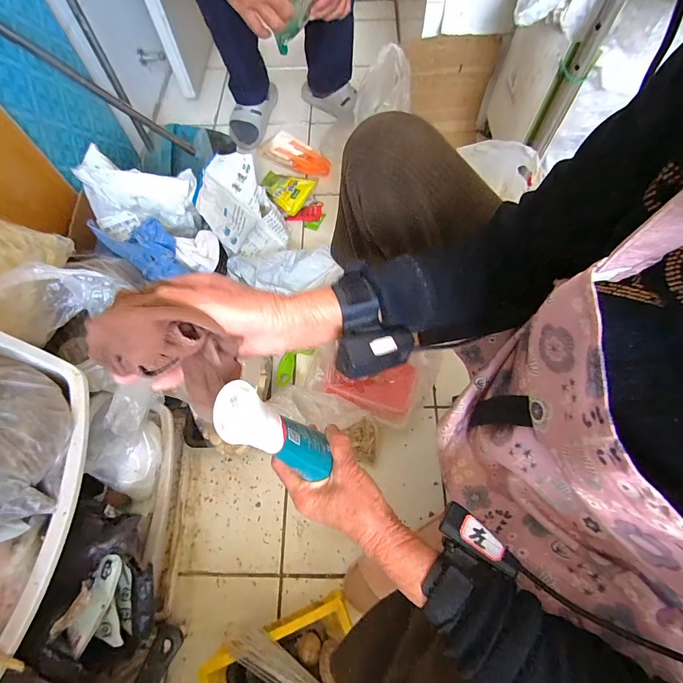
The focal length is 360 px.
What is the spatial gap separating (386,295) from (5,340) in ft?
1.403

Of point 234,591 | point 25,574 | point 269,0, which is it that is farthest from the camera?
point 234,591

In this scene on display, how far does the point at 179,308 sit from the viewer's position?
0.874 feet

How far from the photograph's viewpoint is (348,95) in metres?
1.124

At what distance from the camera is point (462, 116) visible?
1138 millimetres

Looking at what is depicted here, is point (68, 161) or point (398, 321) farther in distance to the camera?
point (68, 161)

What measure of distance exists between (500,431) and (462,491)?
4.49 inches

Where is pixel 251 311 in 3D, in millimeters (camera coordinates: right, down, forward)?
(-72, -24, 292)

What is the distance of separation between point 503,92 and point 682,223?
95.9cm

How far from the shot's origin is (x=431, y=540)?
1.976 feet

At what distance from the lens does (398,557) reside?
305 mm

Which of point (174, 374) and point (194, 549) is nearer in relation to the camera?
point (174, 374)

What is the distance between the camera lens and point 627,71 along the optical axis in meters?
0.682

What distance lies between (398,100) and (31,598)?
1205 mm

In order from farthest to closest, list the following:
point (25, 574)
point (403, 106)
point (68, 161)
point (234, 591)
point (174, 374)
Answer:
point (403, 106)
point (68, 161)
point (234, 591)
point (25, 574)
point (174, 374)

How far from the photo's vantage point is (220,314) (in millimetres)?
284

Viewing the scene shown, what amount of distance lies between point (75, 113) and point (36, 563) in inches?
35.79

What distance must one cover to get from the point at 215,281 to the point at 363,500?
0.760 ft

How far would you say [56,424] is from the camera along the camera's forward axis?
0.412 meters

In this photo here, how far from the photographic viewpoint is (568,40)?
0.656 meters

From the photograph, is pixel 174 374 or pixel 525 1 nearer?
pixel 174 374

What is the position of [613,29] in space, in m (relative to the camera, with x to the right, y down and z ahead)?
(0.463, -0.531, 0.618)

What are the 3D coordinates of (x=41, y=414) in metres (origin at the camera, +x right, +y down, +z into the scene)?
(-0.332, 0.081, 0.402)
